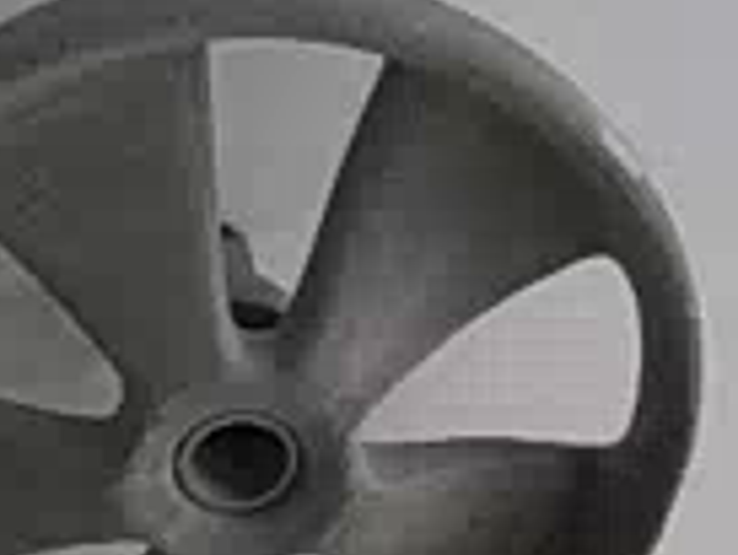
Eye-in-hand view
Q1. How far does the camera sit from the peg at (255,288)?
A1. Somewhere near 15.2 inches.

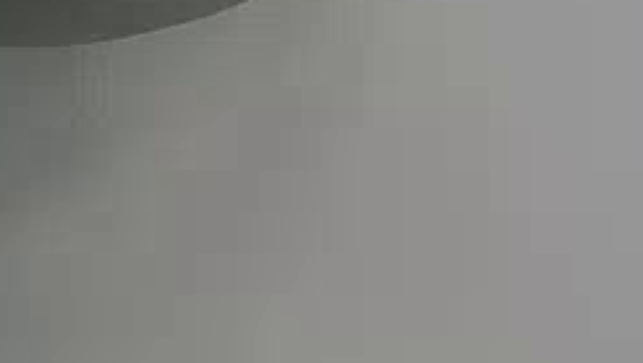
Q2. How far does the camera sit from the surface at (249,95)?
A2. Somewhere near 8.7 inches.

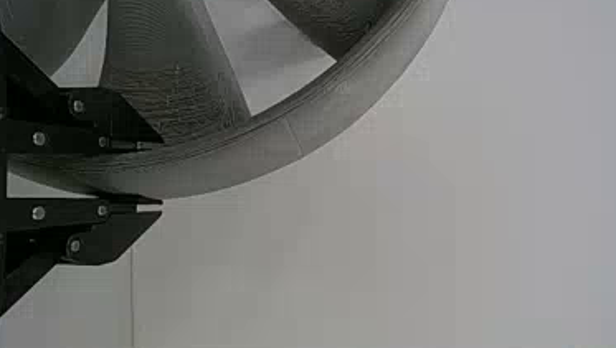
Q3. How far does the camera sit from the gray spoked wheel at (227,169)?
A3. Somewhere near 4.8 inches.

